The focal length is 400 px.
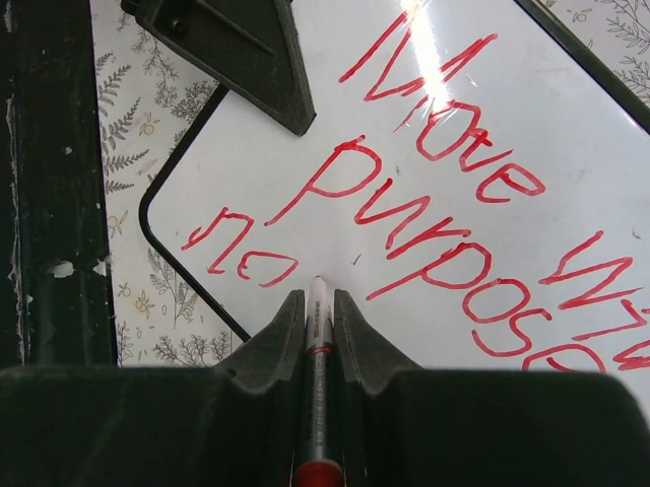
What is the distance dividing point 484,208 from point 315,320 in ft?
0.33

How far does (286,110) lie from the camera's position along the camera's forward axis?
0.18 meters

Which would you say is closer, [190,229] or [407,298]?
[407,298]

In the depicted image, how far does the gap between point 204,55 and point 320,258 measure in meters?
0.11

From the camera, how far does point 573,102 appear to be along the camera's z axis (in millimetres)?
157

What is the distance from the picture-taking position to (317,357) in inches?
4.05

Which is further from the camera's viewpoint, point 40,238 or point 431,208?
point 40,238

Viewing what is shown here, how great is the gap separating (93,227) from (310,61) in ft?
0.68

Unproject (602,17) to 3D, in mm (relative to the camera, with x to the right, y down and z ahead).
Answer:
(194, -161, 276)

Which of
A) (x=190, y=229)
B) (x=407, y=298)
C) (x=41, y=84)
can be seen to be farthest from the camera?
(x=41, y=84)

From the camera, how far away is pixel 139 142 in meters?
0.29

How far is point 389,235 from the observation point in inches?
7.55

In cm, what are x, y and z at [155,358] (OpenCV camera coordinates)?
(-11.4, 7.5, 26.8)

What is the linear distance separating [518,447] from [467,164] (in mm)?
158

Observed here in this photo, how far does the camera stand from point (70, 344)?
27.7cm

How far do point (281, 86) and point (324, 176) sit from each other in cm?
4.5

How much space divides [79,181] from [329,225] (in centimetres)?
21.3

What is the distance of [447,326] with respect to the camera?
7.60 inches

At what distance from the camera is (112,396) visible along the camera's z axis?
3.4 cm

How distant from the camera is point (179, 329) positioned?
26.9 cm

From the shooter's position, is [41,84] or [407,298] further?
[41,84]

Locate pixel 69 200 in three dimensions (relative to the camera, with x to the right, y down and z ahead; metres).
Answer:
(-0.190, -0.035, 0.294)

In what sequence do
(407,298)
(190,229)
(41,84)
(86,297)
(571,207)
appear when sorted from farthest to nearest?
(41,84) → (86,297) → (190,229) → (407,298) → (571,207)
